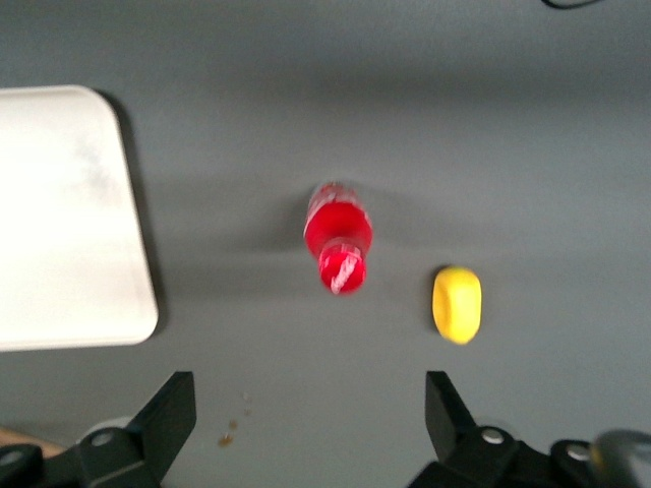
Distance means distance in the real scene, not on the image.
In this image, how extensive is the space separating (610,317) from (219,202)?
1.482 ft

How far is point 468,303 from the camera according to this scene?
0.384m

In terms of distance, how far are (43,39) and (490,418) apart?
2.034ft

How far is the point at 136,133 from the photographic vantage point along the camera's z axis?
0.371 meters

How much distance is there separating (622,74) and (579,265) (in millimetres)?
191

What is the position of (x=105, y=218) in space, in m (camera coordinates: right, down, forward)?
(-0.228, -0.027, 0.395)

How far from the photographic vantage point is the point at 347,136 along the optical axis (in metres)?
0.376

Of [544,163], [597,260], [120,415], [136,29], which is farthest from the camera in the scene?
[120,415]

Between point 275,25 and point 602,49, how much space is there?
299mm

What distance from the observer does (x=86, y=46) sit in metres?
0.348

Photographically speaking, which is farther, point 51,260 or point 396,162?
point 51,260

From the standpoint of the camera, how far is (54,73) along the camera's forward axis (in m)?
0.354

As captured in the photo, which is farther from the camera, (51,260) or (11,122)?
(51,260)

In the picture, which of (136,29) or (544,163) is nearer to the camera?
(136,29)

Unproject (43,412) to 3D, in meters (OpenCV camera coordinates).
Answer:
(-0.347, 0.203, 0.470)

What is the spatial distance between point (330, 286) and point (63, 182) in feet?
1.046

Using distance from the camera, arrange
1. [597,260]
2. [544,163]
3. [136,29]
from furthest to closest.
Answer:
1. [597,260]
2. [544,163]
3. [136,29]

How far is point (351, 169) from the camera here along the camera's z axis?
0.385m

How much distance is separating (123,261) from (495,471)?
0.414 metres

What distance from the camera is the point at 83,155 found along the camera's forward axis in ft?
1.231

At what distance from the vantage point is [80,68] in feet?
1.158

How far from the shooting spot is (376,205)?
0.397 meters

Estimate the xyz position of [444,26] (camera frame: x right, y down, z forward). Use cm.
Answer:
(10.2, -19.5, 34.8)
